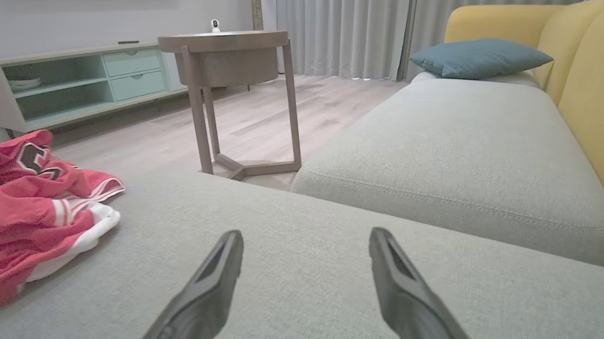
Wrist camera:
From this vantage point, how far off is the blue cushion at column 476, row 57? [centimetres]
145 centimetres.
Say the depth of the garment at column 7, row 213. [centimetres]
30 centimetres.
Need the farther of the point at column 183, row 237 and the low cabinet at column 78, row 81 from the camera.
The low cabinet at column 78, row 81.
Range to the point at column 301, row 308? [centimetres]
25 centimetres.
